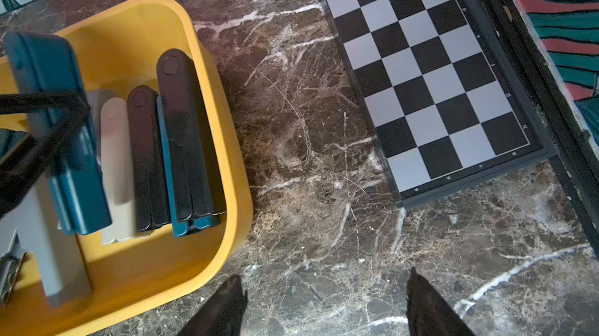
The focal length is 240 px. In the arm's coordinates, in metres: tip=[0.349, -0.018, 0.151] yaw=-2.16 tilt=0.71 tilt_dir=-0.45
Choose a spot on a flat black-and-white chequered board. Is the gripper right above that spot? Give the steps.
Flat black-and-white chequered board: at (423, 62)
Spot straight below the gripper: (341, 242)
Gap right in the picture ≈ 0.078 m
Gap up in the picture ≈ 0.151 m
Picture right, in the arm's axes = (cos(yaw), sin(yaw)) = (cos(-2.16), sin(-2.16)) = (-0.556, -0.831)
Picture up, in the arm's axes = (-sin(yaw), cos(yaw)) = (0.831, -0.556)
Move = gap right × picture right + gap up × picture up = 0.078 × (-0.556, -0.831) + 0.151 × (0.831, -0.556) = (0.082, -0.149) m
New position = tip + move = (0.349, -0.018) + (0.082, -0.149) = (0.431, -0.167) m
Length of the move = √(0.082² + (-0.149)²) = 0.170 m
Lined up (within 0.02 m)? 0.170 ≥ 0.02, so no
